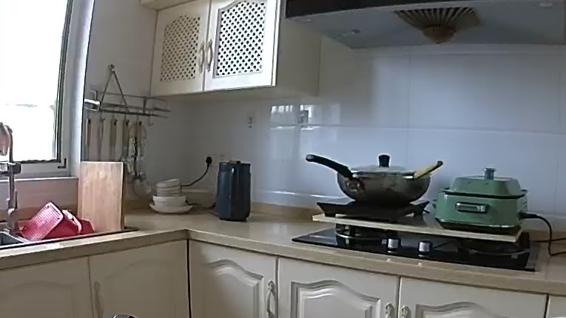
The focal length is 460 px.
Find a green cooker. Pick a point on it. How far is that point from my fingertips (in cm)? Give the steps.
Where the fingertips would meet: pixel (341, 316), depth: about 12.9 cm
Green cooker: pixel (484, 203), depth: about 117.3 cm
Ahead = object depth - fingertip depth = 117.3 - 12.9 = 104.4 cm
Right of the fingertips: about 39.0 cm
Down from the fingertips: about -0.1 cm
Straight-line distance = sqrt(ahead^2 + right^2 + down^2) = sqrt(104.4^2 + 39.0^2 + (-0.1)^2) = 111.4 cm
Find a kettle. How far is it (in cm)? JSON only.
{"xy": [234, 180], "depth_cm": 176.5}
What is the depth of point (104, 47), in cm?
172.6
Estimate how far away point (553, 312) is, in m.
1.010
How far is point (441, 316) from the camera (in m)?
1.141
